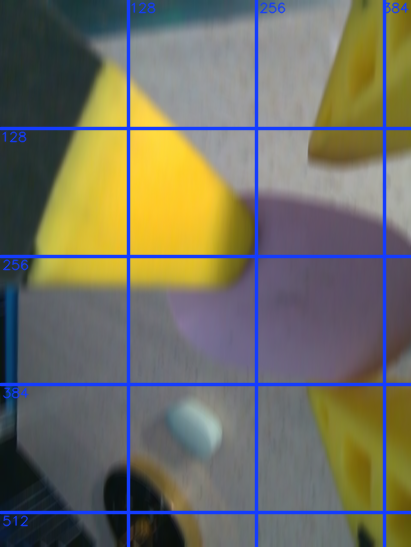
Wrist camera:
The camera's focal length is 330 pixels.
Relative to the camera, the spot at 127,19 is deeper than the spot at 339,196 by 4.5 inches.
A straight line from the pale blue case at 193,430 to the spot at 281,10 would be 14.2 inches long.
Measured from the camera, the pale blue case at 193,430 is 12.6 inches away.
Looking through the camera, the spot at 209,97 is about 11.3 inches away.
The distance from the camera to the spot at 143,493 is 15.3 inches.
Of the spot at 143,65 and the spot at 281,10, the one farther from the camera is the spot at 143,65.
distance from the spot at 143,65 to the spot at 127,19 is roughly 2.8 inches
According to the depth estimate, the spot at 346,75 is 2.6 inches from the camera.
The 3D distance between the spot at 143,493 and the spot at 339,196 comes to 15.3 inches.
